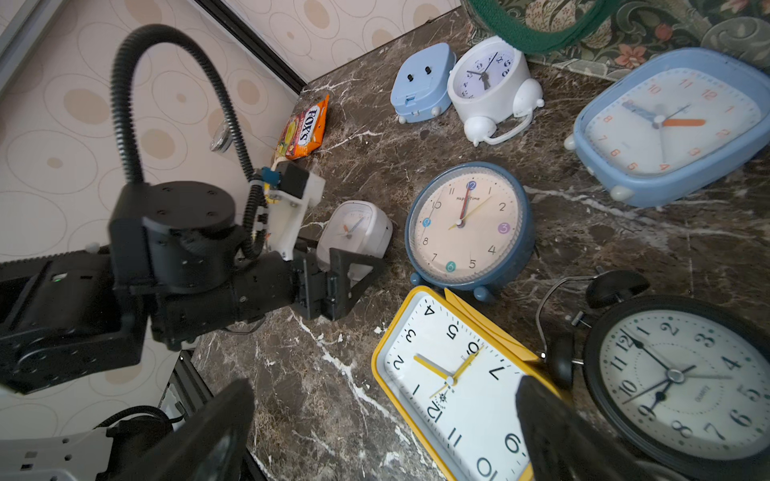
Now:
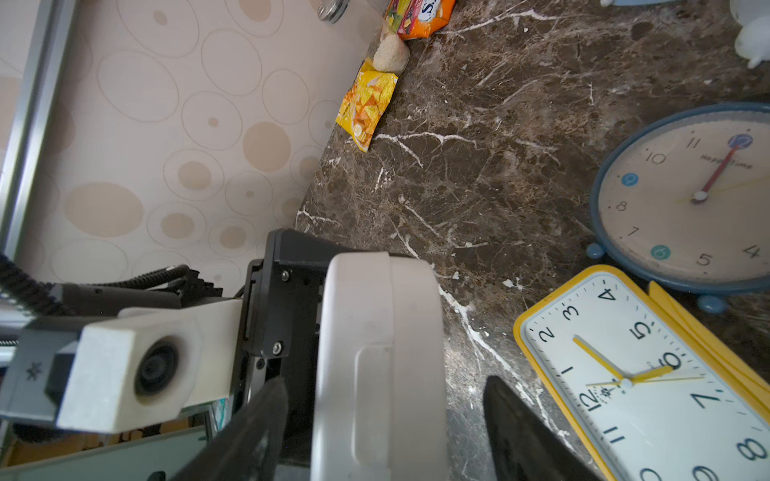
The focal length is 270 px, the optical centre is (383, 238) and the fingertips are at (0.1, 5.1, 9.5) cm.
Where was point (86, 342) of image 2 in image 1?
out of view
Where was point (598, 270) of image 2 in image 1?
[417, 291]
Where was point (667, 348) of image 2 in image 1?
[469, 339]
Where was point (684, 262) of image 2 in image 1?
[463, 269]
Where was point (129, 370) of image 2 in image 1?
out of view
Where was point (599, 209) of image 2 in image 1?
[412, 246]
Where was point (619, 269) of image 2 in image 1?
[427, 286]
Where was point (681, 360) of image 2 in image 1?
[478, 345]
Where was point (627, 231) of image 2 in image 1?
[431, 258]
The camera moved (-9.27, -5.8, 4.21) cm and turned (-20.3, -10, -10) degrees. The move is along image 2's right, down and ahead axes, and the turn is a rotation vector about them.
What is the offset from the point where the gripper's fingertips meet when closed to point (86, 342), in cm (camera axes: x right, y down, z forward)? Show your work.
In image 1: out of view, so can't triangulate
Depth by eye: about 8.4 cm
Right of the camera: about -9.2 cm
Down from the camera: about 3.0 cm
From the fingertips = (right, down, depth) - fingertips = (-9.2, 3.0, 8.4) - (0.1, 5.1, 9.5) = (-9.3, -2.1, -1.1) cm
Between the fingers? no
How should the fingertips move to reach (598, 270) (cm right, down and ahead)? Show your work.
In image 1: (417, 291)
Lens distortion: small
Without the rotation = (417, 291) rotated by (20.3, 10, 10) degrees = (464, 204)
Parallax in x = 464 - 598 = -134 px
Pixels from centre = 464 - 383 = 81 px
Depth = (focal length * move right - pixels from centre * move ahead) / parallax = (270 * (-9.27) - 81 * 4.21) / (-134) = (-2502.9 - 341.01) / (-134) = -2843.91 / (-134) = 21.2 cm
Right of the camera: about 17.0 cm
Down from the camera: about 2.3 cm
From the fingertips = (right, down, depth) - fingertips = (17.0, 2.3, 21.2) - (0.1, 5.1, 9.5) = (16.9, -2.8, 11.7) cm
Between the fingers? no
